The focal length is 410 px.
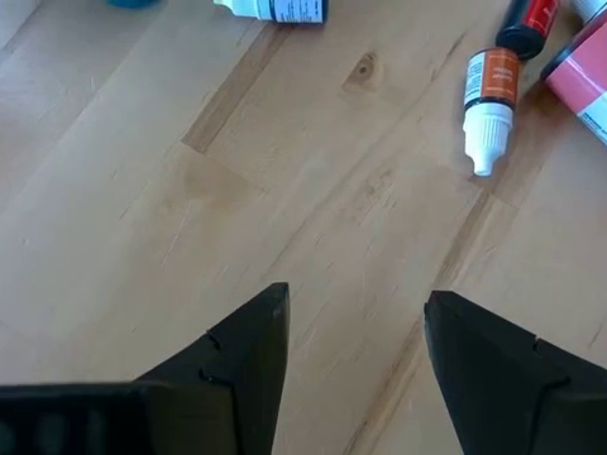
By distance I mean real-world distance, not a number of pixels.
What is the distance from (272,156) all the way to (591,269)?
0.13m

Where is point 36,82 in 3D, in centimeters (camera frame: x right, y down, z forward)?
(-11.5, -6.2, 18.2)

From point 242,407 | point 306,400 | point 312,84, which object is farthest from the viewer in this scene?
point 312,84

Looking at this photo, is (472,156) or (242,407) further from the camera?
(472,156)

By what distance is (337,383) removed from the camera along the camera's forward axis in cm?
14.8

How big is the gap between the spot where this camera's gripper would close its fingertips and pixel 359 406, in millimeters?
58

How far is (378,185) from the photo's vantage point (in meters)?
0.16

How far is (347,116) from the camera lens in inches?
6.67

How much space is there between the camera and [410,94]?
0.17m

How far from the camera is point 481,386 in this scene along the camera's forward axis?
0.246 feet

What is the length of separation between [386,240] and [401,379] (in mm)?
52

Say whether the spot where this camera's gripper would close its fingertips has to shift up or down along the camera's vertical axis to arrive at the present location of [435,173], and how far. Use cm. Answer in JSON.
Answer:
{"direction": "up", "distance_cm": 4.2}

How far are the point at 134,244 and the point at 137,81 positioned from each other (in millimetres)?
71

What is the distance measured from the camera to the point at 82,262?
16.4 cm

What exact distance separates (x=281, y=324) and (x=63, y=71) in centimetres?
16.2

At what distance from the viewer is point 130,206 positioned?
167mm

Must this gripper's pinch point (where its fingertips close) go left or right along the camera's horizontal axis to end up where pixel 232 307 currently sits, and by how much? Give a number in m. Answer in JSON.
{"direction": "left", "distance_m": 0.042}

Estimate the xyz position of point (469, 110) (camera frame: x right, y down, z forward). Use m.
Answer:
(0.064, -0.045, 0.154)

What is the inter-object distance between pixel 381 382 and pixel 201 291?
7.5 cm

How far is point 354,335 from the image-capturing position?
151mm

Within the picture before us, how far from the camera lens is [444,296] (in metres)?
0.10

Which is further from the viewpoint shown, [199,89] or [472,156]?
[199,89]

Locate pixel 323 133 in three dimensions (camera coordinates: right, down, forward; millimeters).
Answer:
(8, -39, 169)

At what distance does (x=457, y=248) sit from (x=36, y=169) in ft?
0.57

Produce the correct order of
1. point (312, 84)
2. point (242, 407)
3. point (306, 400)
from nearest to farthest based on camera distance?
point (242, 407), point (306, 400), point (312, 84)

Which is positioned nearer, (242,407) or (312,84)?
(242,407)

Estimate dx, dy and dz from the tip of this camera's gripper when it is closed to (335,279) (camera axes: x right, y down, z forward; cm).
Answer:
(-0.3, 0.0, 4.7)
